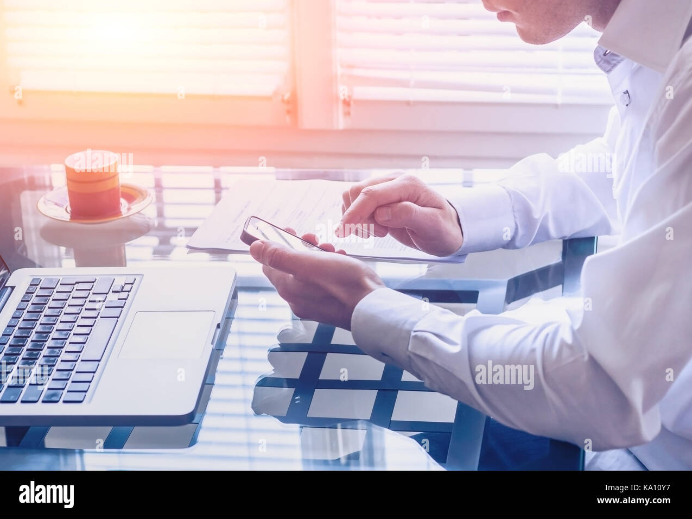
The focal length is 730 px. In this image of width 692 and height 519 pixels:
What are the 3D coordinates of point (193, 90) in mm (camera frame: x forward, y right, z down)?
(1699, -355, -394)

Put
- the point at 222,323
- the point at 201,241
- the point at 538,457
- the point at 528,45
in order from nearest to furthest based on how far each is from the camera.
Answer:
the point at 538,457, the point at 222,323, the point at 201,241, the point at 528,45

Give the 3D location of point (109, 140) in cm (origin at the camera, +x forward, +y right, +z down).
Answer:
(179, -58, -29)

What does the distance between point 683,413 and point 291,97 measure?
118 centimetres

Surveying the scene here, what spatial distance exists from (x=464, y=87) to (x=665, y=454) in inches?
41.8

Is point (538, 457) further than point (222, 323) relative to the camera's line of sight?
No

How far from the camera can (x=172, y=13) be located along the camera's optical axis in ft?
5.38

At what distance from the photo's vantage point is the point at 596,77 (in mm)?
1627

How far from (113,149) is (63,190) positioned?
644 millimetres

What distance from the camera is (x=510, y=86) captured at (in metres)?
1.65

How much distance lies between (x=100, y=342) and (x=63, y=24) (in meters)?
1.19

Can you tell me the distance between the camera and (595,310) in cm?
68

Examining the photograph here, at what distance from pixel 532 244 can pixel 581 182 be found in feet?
0.45

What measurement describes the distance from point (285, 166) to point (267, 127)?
0.10 m

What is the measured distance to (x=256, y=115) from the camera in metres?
1.71

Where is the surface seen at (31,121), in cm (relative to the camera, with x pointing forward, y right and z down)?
(178, -77, -34)

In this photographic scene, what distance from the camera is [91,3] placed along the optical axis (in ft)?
5.42

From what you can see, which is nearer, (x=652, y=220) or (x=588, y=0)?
(x=652, y=220)

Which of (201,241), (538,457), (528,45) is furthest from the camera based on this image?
(528,45)

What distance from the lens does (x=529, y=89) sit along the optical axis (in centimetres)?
165

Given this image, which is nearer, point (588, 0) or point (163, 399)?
point (163, 399)

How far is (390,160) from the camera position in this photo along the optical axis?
5.79 ft

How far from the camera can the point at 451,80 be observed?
1.65m
